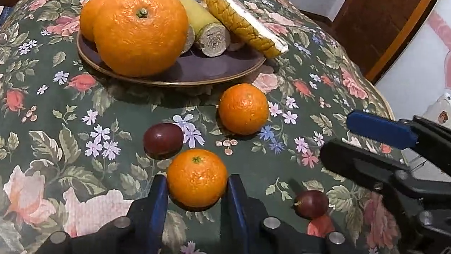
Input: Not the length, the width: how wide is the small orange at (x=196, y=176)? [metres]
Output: about 0.032 metres
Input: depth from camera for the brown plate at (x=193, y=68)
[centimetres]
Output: about 18.7 centimetres
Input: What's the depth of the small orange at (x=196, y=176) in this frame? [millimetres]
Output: about 108 millimetres
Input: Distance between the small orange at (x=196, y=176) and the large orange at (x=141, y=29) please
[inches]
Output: about 3.5 inches
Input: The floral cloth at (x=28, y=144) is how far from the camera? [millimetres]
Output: about 113 millimetres
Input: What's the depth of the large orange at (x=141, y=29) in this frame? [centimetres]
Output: about 11.8 centimetres
